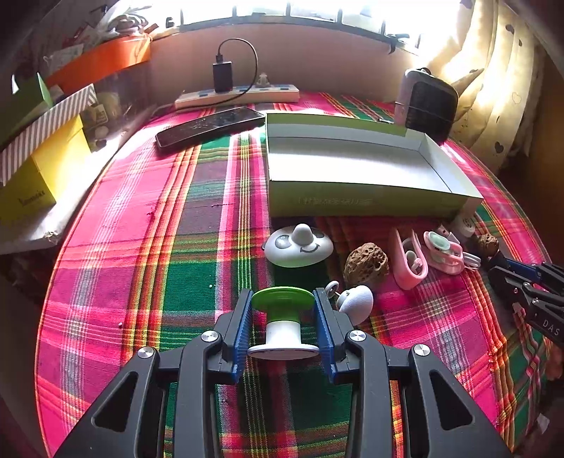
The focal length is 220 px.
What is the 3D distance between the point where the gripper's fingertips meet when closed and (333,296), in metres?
0.033

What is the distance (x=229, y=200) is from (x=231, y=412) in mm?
161

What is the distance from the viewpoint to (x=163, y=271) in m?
0.139

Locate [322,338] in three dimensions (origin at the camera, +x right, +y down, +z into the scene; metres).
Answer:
(0.017, 0.042, 0.084)

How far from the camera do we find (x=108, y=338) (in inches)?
4.00

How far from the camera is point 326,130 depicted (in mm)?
252

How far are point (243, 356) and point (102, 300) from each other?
4.95 inches

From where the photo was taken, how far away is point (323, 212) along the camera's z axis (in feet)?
0.557

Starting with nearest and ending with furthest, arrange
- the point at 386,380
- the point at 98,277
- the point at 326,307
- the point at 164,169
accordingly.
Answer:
the point at 386,380 → the point at 326,307 → the point at 98,277 → the point at 164,169

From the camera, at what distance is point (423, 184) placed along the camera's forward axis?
0.219 meters

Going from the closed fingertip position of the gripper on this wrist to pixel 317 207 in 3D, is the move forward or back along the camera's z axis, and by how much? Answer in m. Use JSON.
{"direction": "forward", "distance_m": 0.035}

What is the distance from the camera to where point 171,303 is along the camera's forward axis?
0.409 ft

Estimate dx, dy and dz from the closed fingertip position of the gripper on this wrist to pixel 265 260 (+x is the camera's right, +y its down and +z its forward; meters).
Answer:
(-0.011, -0.020, 0.018)

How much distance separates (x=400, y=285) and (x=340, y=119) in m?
0.214

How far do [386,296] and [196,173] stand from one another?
210 mm

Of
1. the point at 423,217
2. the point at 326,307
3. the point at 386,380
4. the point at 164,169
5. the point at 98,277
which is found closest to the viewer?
the point at 386,380

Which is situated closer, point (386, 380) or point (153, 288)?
point (386, 380)

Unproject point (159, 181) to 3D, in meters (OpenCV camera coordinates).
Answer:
(-0.132, -0.062, 0.203)

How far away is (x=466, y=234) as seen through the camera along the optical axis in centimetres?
15.6

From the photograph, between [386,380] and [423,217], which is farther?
[423,217]

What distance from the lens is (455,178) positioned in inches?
8.08

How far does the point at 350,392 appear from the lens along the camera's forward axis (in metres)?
0.096

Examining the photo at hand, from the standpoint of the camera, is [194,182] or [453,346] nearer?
[453,346]

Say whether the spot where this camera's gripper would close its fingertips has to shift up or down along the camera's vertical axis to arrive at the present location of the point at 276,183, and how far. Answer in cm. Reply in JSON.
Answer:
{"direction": "up", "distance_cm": 7.3}

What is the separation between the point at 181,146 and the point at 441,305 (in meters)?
0.326

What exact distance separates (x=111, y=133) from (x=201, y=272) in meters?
0.439

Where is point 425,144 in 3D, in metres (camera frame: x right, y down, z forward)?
(0.216, -0.142, 0.251)
